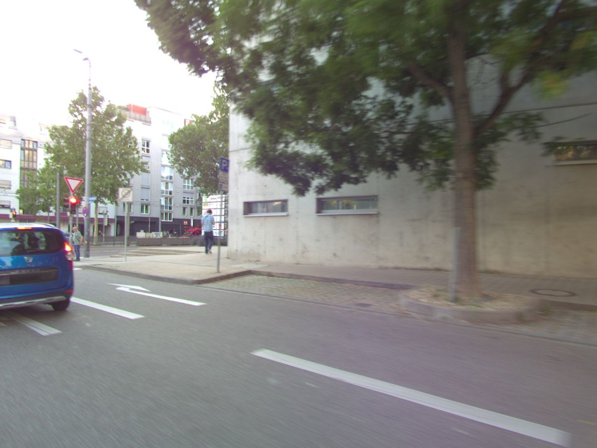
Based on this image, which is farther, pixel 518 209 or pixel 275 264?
pixel 275 264

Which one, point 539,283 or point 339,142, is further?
point 539,283

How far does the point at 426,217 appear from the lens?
1127cm

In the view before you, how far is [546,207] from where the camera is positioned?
33.1 ft

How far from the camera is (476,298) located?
6.96 metres

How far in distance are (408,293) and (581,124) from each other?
20.4 ft

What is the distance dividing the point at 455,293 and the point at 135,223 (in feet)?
222

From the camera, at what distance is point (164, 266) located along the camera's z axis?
1429 centimetres

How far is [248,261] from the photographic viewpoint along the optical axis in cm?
1433

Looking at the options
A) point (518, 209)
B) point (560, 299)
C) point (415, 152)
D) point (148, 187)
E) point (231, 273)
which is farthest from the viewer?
point (148, 187)

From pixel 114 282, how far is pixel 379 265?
8.10 meters

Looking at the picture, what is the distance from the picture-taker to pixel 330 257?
1254 cm

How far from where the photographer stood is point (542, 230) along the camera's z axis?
10.1 meters

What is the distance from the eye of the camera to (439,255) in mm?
11044

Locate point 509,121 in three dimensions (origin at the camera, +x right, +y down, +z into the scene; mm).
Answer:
(3314, -1571, 6383)

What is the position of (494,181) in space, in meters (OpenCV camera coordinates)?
(3.53, -0.74, 7.31)

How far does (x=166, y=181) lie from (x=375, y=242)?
65851 mm

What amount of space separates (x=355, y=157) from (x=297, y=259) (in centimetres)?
506

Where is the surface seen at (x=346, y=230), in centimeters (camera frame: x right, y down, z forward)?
(148, 18, 1230)

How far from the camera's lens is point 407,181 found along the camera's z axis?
37.7 ft

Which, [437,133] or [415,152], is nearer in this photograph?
[437,133]

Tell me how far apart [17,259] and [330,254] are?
865 centimetres

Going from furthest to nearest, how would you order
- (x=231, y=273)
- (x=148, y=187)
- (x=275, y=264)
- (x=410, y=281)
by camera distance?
(x=148, y=187), (x=275, y=264), (x=231, y=273), (x=410, y=281)
